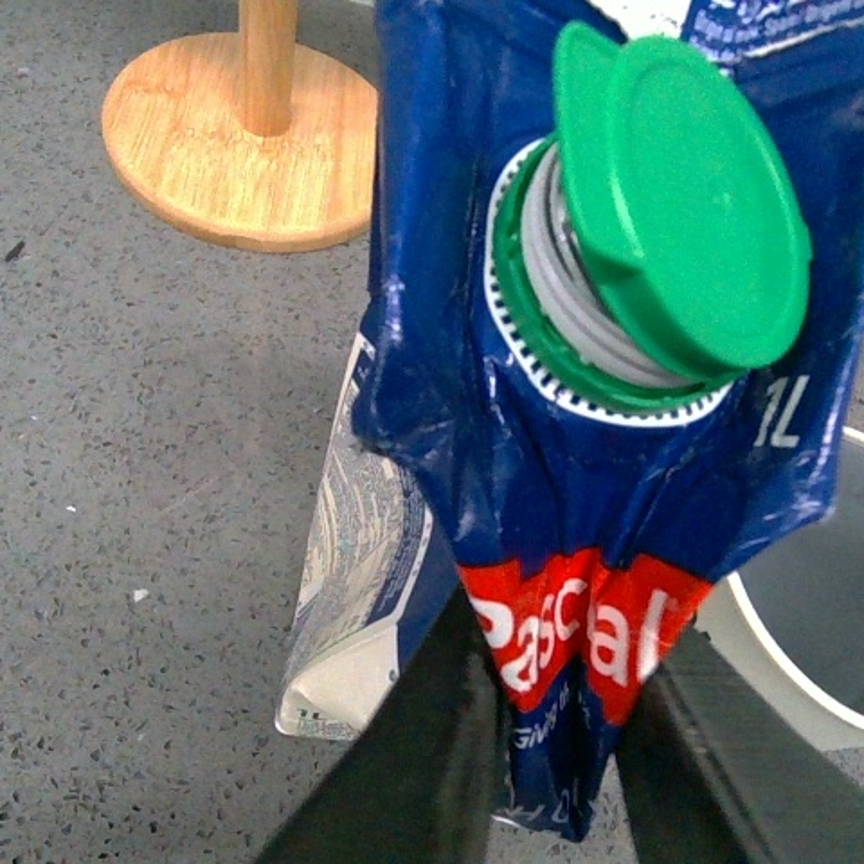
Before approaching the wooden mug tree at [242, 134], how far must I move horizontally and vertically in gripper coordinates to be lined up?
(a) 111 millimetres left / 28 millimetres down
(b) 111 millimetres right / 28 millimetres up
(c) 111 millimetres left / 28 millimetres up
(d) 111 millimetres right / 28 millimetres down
(c)
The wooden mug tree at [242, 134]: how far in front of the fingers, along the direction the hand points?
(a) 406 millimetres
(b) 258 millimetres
(b)
